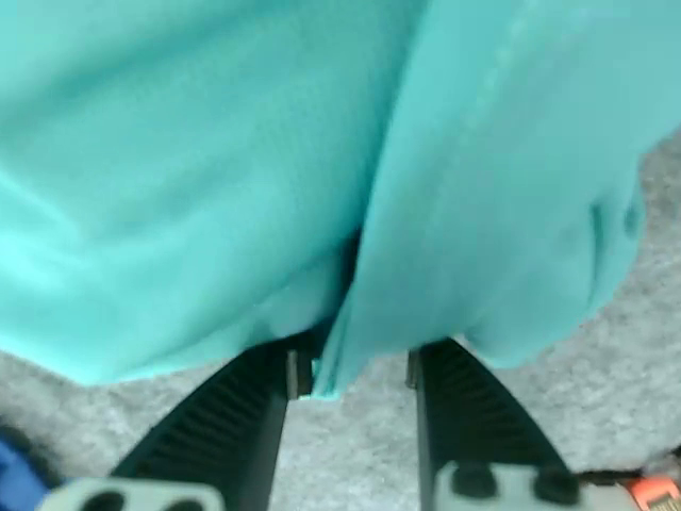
How far does the camera sit from the point at (370, 399)? Report lengths in cm. Reply in plain English. -> I'd say 15.4cm.
distance from camera to the point at (239, 184)? Report lengths in cm. Reply in plain English. -> Somewhere near 10.0cm.
If I drew a straight line from the point at (634, 483) to the point at (239, 184), how long would it be? Report lengths in cm. Reply in plain English. -> Close to 21.9cm.
Tell me the distance between the point at (638, 268) and the point at (60, 398). Report lengths in cm. Reply in plain English. -> Just about 16.7cm.
From the camera, how far is the point at (60, 398)? Report lengths in cm. Reply in plain English. -> Depth: 13.5cm.
Camera distance of the point at (638, 268)? Report lengths in cm. Reply in plain English. -> I'd estimate 13.6cm.
From the point at (581, 208), how far is the point at (370, 399)? Report lengths in cm. Reply in plain English. -> Somewhere around 8.4cm.
